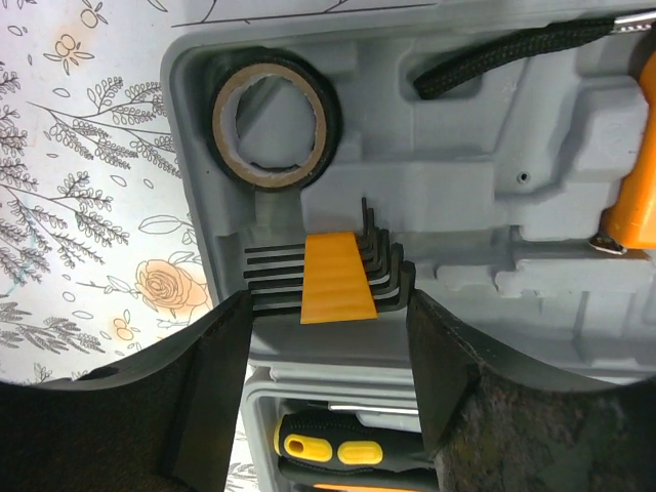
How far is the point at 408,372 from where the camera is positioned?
153 millimetres

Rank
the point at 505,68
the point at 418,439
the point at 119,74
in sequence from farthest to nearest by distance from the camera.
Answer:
the point at 418,439 → the point at 119,74 → the point at 505,68

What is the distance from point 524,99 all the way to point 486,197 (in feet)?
0.11

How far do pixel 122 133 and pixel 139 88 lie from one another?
0.02 m

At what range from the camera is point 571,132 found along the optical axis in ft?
0.39

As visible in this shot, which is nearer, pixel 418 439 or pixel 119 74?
pixel 119 74

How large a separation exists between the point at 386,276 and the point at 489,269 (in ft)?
0.12

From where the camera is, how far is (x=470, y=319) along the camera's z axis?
0.16 m

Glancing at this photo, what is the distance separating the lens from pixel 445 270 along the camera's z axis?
142 millimetres

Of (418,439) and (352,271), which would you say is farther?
(418,439)

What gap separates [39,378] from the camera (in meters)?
0.23

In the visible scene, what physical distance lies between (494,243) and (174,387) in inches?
4.42

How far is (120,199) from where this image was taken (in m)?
0.17

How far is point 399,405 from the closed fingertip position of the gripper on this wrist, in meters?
0.05

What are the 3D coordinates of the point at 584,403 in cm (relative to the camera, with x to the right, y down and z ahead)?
(2.8, 1.7, 4.4)

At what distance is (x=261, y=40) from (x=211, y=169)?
1.71 inches

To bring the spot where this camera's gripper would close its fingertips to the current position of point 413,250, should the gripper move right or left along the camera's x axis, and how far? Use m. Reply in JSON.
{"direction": "right", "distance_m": 0.030}

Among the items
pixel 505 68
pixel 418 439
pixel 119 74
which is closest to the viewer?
pixel 505 68

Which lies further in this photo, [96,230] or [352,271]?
[96,230]

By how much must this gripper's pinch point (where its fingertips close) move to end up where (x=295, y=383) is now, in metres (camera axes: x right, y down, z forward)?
(-0.014, 0.036, 0.015)

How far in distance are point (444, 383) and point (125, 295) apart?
157 mm

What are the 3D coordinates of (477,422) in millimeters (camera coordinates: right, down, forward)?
(27, 32, 74)

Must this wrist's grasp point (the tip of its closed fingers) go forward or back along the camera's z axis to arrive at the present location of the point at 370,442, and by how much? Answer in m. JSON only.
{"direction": "forward", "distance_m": 0.023}

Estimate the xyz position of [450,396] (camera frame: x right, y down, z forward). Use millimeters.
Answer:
(27, 33, 91)

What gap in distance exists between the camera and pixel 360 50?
0.13 metres

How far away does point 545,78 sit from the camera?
120 mm

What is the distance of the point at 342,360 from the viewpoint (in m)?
0.16
